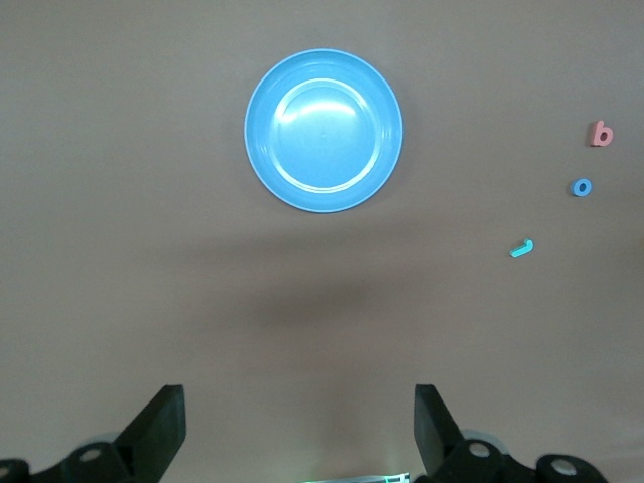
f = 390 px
Would a 20 centimetres advance of the TCP along its approach vector fall short of the blue plate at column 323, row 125? Return JSON. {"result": true}
How much up-down offset separates the blue plate from the TCP's approach line in the tool frame? Give it in cm. Return JSON. Use signs: + is up. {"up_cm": 18.7}
Could you work out how far sideways the hand must move to line up with the blue plate? Give it in cm. Return JSON. Positive means right. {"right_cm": 0.8}
